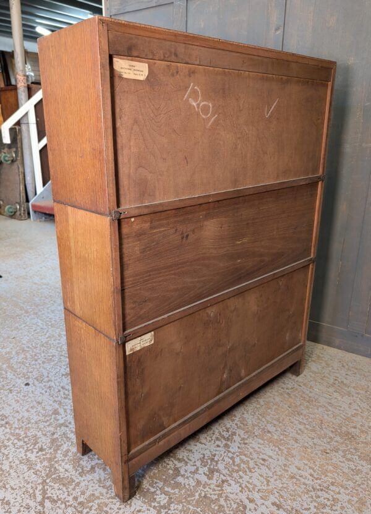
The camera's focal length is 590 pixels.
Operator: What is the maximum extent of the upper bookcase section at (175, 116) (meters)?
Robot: Roughly 0.78m.
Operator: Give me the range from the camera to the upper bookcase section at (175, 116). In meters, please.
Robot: Roughly 1.65m.
